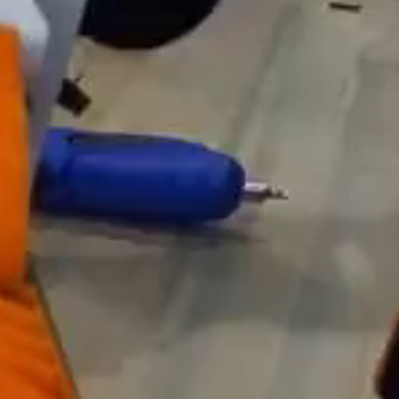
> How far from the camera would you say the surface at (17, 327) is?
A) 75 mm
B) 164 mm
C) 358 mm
B
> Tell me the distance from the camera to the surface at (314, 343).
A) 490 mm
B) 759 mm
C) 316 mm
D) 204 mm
A
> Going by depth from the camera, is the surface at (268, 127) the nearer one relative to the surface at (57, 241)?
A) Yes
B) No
B
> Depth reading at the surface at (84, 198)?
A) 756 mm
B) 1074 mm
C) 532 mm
C
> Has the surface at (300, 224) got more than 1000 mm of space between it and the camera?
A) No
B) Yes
A
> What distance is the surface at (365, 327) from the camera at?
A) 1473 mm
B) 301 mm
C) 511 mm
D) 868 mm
C
